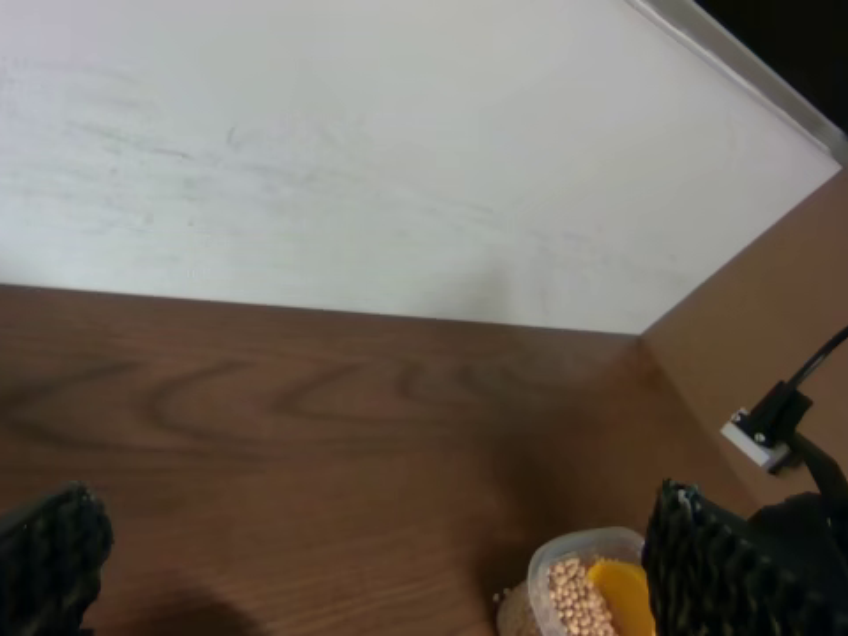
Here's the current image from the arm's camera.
To reach the yellow scoop, the hand has to go right.
The gripper's remaining advance to be level with the yellow scoop is 24.5cm.
In the gripper frame, the vertical correction needed to align with the yellow scoop is 31.0cm down.
